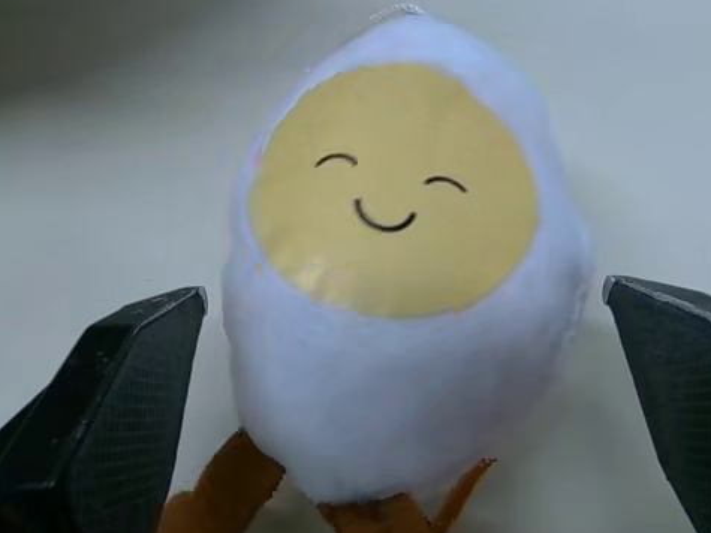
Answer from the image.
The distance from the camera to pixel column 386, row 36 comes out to 11.4 centimeters.
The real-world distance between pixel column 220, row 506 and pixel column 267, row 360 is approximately 3.2 centimeters.
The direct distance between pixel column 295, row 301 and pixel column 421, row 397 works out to 2.2 centimeters.
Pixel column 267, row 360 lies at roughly 8.8 centimeters from the camera.
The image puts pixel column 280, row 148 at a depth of 10.2 centimeters.
